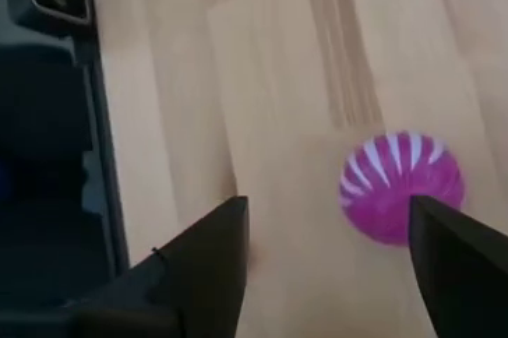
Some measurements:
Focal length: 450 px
For alignment with the striped magenta ball at column 401, row 166, the direction of travel is right.
